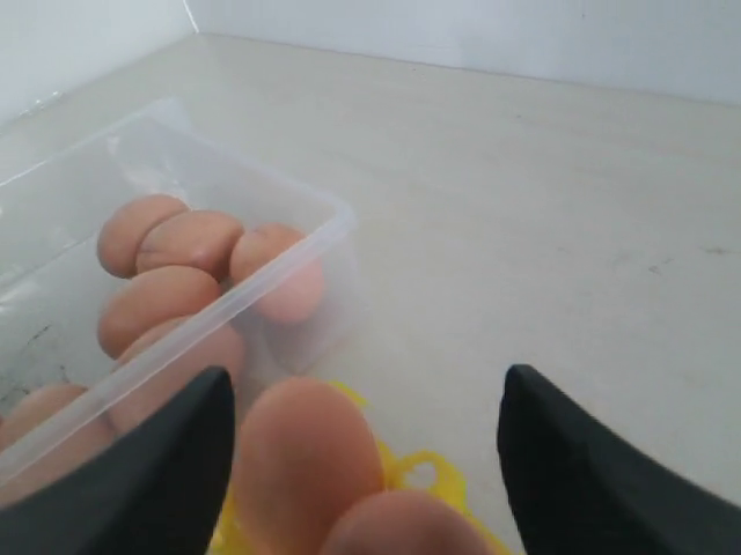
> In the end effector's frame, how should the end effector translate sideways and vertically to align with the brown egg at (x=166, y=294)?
left 8.9 centimeters, down 3.5 centimeters
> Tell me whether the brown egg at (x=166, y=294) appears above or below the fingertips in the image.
above
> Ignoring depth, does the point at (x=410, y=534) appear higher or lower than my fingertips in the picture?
lower
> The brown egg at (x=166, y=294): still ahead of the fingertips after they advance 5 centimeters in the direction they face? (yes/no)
yes
